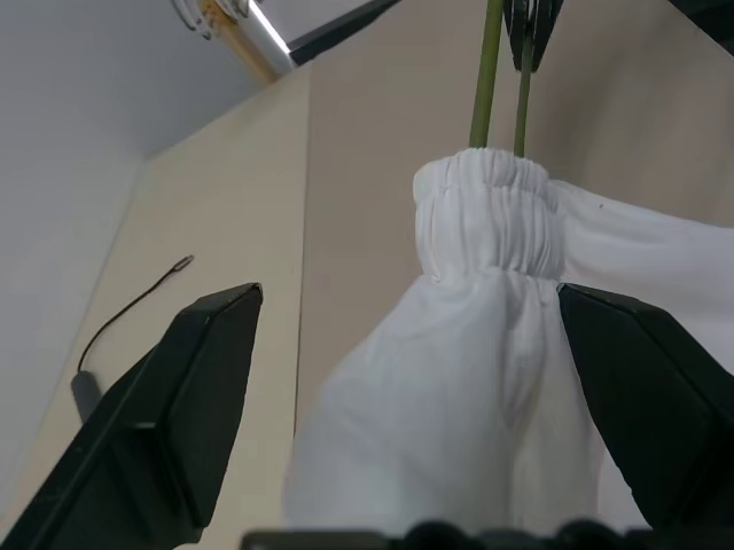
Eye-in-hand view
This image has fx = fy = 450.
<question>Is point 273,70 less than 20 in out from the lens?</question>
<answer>no</answer>
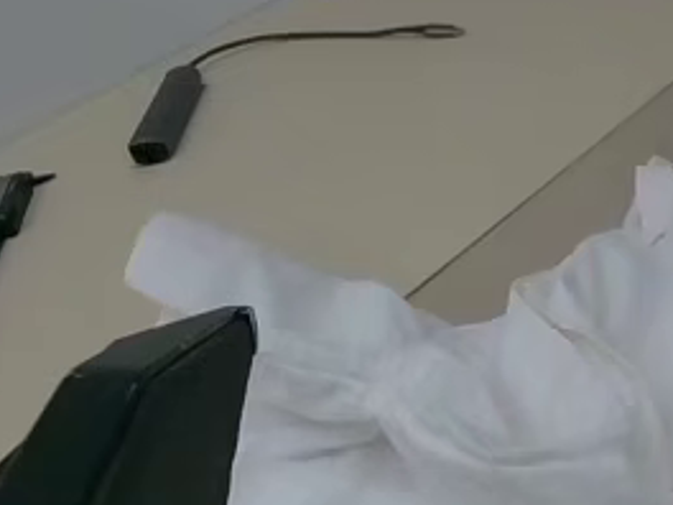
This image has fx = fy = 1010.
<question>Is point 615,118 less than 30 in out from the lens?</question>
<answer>yes</answer>
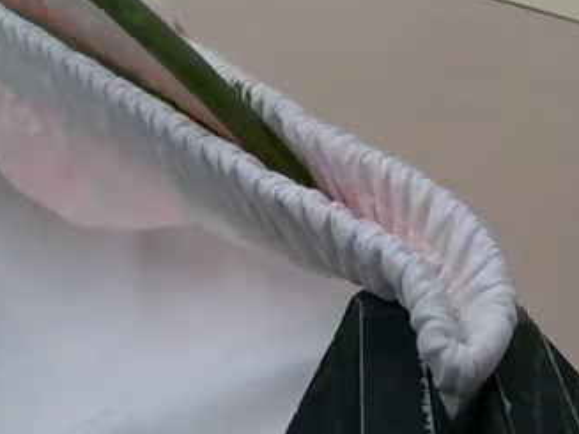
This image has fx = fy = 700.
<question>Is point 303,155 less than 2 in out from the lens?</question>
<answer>no</answer>
